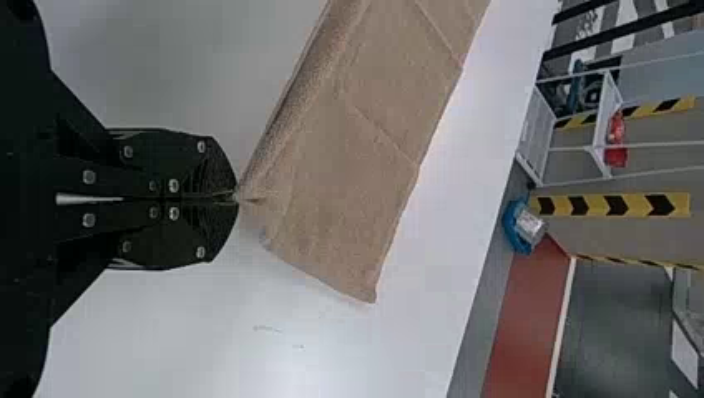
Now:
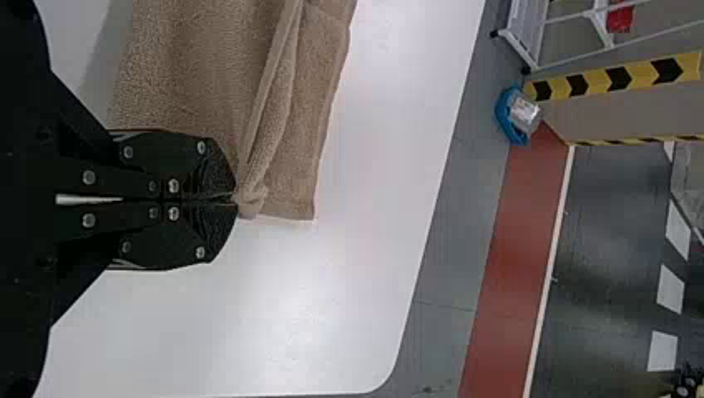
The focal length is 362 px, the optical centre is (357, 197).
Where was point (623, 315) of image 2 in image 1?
out of view
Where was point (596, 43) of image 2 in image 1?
[595, 172]
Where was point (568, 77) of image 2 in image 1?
[570, 197]
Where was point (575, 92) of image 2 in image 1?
[576, 211]
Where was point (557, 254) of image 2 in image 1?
[558, 364]
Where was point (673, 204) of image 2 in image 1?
[677, 325]
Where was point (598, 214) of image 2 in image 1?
[600, 328]
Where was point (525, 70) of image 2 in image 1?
[531, 185]
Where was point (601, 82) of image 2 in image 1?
[601, 206]
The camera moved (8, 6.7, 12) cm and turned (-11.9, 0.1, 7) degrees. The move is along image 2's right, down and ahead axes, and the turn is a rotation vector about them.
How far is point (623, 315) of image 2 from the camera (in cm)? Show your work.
Same point in image 1: out of view, so can't triangulate
Depth by eye ≈ 404.1 cm
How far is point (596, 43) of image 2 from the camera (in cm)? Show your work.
Same point in image 1: (595, 172)
Lens distortion: small
With the camera's turn undone = (595, 172) rotated by (11.9, -0.1, -7) degrees = (595, 64)
Shift in y = 64 − 43 = 21 px
Pixels from centre = 64 − 197 = -133 px
Depth = (focal length × move down − pixels from centre × move ahead) ÷ shift = (362 × 6.7 − (-133) × 12) ÷ 21 = (2425.4 − (-1596)) ÷ 21 = 4021.4 ÷ 21 = 191.5 cm
